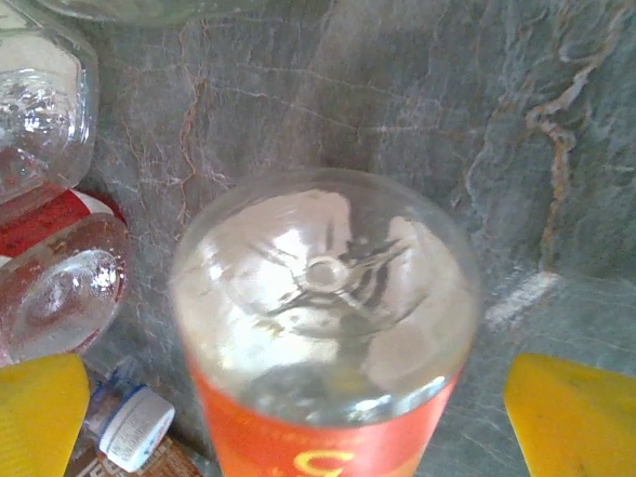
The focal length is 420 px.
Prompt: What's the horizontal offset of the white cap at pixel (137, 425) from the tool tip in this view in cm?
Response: left: 7.0cm

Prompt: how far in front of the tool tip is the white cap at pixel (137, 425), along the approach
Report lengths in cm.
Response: ~5.7cm

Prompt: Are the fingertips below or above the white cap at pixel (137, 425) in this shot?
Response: above

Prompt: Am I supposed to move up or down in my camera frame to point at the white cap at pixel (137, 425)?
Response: down

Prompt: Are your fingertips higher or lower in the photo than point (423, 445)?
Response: higher

